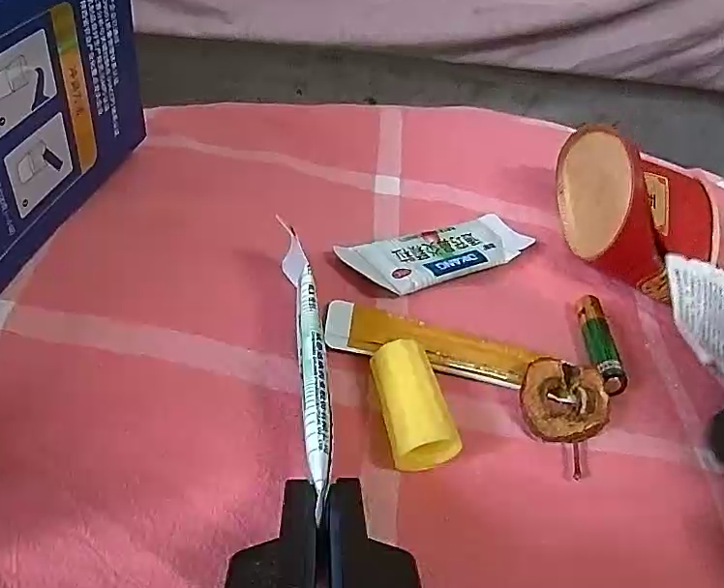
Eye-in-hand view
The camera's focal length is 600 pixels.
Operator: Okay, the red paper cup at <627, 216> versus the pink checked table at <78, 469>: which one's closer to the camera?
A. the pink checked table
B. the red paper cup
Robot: A. the pink checked table
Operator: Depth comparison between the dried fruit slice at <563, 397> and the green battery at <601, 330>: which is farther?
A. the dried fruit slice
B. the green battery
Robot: B. the green battery
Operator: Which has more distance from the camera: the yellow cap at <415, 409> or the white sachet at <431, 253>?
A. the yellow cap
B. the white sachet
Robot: B. the white sachet
